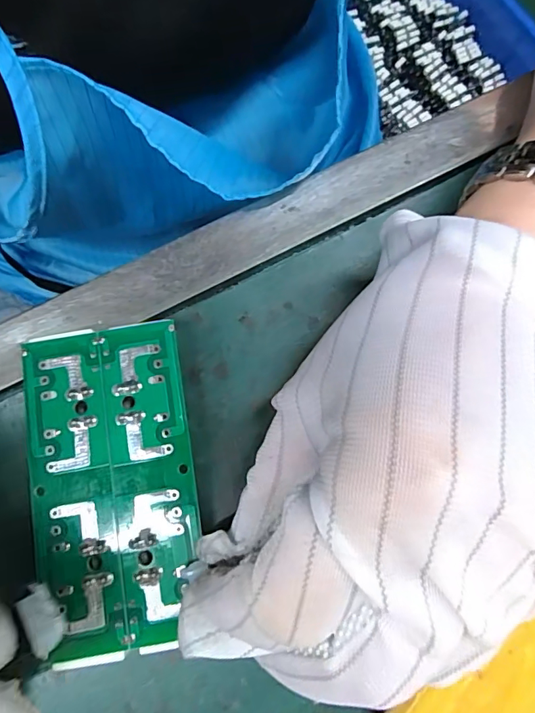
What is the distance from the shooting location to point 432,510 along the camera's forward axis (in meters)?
0.087

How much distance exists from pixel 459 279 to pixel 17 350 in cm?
15.5

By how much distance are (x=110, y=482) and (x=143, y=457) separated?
0.013 meters

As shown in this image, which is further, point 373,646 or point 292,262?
point 292,262

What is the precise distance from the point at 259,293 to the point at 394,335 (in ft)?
0.283

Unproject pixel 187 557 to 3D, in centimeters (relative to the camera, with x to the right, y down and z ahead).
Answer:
(-2.6, 6.5, 15.1)

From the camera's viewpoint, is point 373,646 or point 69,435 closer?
point 373,646

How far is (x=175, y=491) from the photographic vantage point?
6.11 inches

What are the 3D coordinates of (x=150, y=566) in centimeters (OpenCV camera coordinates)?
(-3.8, 6.8, 15.1)

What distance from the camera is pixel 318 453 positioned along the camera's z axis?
124 millimetres

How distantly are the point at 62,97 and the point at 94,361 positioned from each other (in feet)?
0.303

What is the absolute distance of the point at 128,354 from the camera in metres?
0.165

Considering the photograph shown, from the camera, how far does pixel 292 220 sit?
0.187 m

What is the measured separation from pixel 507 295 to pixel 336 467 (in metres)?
0.059

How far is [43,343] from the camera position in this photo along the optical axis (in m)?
0.164

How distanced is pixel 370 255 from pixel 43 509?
15.1 centimetres

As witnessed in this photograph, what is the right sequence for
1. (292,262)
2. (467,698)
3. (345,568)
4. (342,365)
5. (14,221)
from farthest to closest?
(14,221) → (292,262) → (467,698) → (342,365) → (345,568)

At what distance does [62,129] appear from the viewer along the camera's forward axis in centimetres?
17.0

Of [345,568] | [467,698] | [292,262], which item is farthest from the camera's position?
[292,262]

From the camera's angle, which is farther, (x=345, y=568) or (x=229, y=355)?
(x=229, y=355)

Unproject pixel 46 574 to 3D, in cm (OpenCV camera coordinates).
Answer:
(-7.0, 6.9, 14.9)

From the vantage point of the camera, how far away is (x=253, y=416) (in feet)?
0.568

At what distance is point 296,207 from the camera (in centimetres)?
18.8
